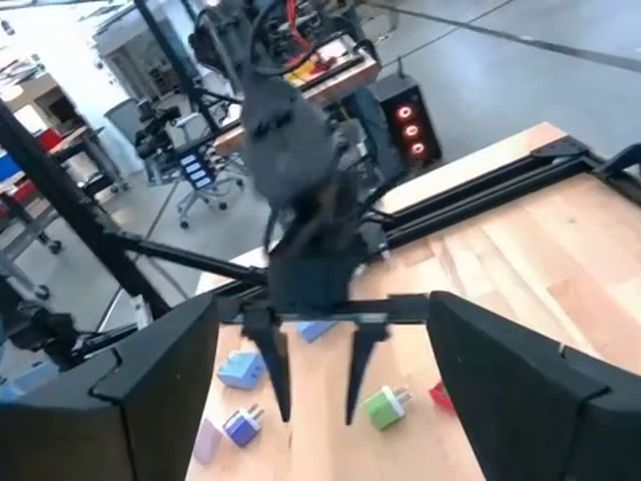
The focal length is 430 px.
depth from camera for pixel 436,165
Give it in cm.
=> Approximately 266.6 cm.
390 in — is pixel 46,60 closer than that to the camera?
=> Yes.
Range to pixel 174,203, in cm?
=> Approximately 414.5 cm.
